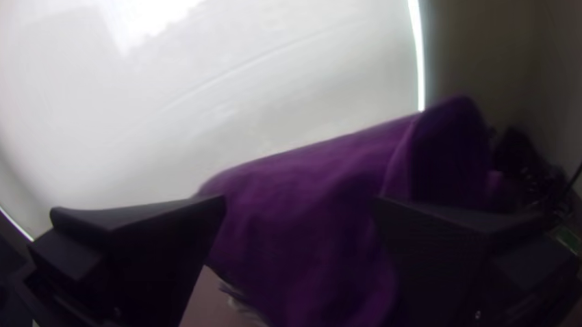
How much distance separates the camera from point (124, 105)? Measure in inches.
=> Roughly 16.9 in.
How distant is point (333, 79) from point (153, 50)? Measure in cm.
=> Roughly 41.2 cm.
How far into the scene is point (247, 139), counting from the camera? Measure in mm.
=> Roughly 567 mm.
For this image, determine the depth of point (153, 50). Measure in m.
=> Roughly 0.380 m.
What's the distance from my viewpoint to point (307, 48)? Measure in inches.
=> Roughly 18.2 in.
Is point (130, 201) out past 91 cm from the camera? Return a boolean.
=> False
